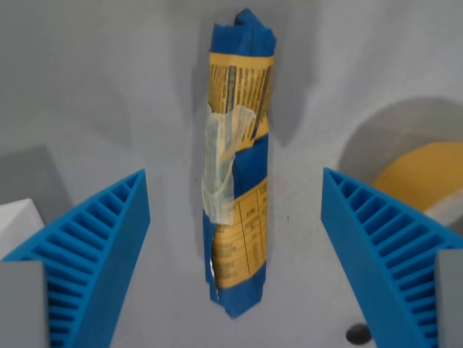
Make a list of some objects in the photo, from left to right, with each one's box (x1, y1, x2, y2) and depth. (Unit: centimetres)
blue and yellow wrapper: [203, 9, 276, 318], 18.2 cm
small black object: [346, 323, 372, 345], 28.5 cm
yellow round object: [373, 142, 463, 212], 21.3 cm

